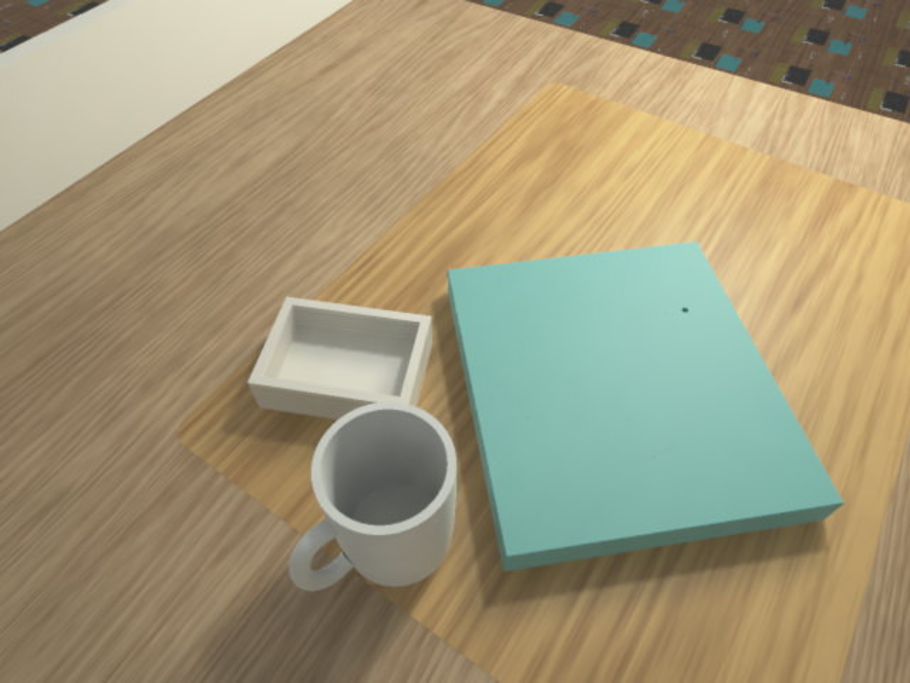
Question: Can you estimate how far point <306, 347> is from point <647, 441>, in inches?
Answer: 9.5

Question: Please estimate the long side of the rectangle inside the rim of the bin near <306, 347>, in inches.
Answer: 3.7

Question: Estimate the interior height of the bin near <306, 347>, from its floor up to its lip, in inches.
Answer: 1.0

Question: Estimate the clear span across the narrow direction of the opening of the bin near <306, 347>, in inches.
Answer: 2.4

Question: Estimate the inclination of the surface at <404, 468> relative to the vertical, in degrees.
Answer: 3

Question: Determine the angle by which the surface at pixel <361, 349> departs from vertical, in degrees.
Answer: 90

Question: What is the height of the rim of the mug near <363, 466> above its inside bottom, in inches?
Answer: 3.4

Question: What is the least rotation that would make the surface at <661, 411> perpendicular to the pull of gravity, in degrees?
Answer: 0

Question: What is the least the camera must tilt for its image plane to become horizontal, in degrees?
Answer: 37

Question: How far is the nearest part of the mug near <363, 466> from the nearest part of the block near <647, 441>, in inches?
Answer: 0.9

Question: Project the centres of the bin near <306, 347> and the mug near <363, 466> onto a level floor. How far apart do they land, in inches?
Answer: 4.8

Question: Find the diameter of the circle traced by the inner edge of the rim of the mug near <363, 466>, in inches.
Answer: 2.4

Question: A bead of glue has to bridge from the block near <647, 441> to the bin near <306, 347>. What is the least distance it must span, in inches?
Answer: 0.7

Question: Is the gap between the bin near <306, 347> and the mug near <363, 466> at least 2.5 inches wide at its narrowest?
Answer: no

